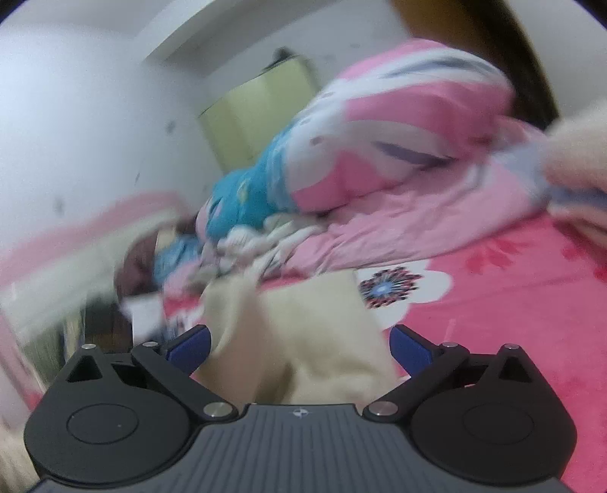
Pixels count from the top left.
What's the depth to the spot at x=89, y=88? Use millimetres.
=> 1193 mm
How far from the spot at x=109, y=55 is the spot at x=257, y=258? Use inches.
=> 81.6 in
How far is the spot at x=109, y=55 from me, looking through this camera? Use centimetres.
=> 132.4 cm
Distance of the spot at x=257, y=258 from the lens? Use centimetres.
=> 79.0 cm
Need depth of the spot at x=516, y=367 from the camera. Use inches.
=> 2.6 in
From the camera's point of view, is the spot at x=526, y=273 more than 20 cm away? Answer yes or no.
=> Yes
